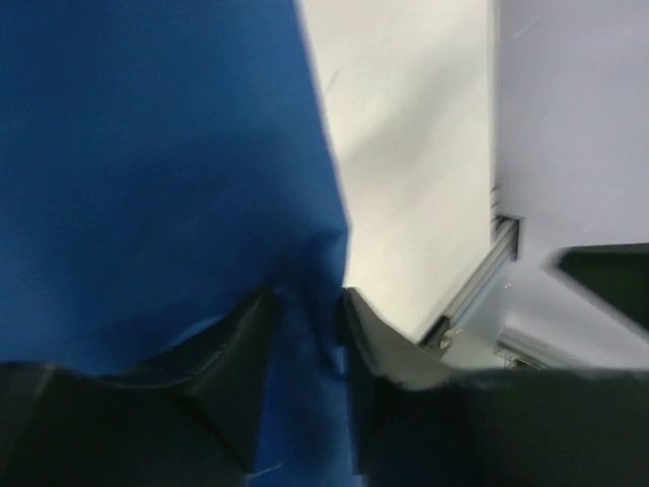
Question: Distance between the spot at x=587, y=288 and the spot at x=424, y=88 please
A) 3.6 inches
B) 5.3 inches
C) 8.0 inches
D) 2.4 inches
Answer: C)

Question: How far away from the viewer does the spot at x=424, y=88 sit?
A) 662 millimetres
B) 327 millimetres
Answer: B)

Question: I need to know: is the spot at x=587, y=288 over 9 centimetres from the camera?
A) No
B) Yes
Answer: B)

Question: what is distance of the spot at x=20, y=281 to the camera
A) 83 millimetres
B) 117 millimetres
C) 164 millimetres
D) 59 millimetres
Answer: B)

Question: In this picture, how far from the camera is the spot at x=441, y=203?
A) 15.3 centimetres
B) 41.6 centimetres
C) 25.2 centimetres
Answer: B)

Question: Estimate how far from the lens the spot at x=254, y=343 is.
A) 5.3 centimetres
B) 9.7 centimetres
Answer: B)

